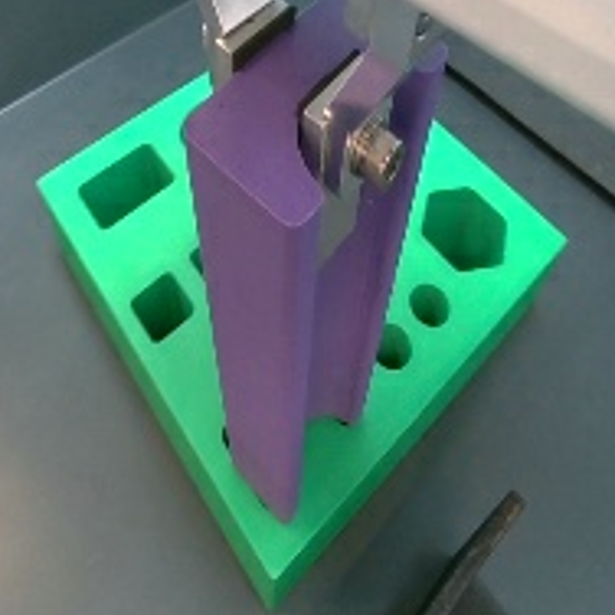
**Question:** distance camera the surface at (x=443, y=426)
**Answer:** 12.1 inches

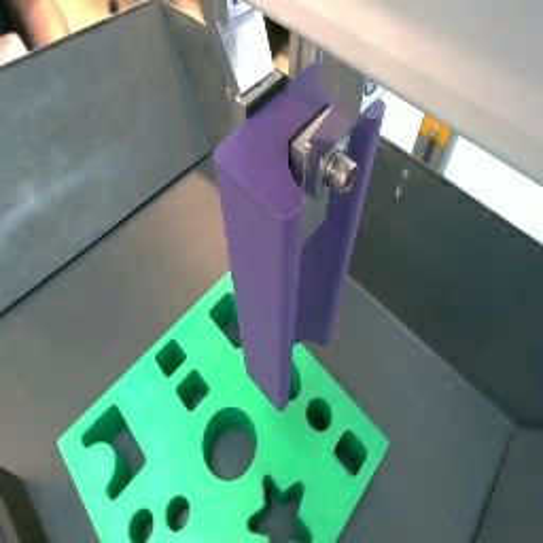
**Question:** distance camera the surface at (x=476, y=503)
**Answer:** 13.4 inches

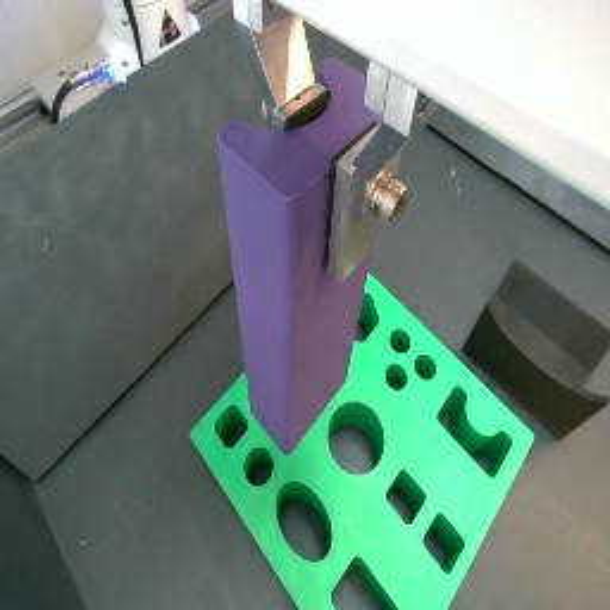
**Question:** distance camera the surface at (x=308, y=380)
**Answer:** 8.0 inches

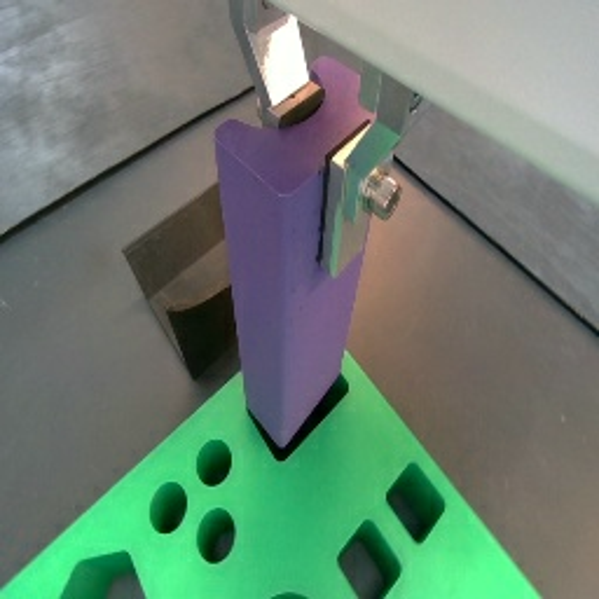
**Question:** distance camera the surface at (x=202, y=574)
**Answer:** 7.7 inches

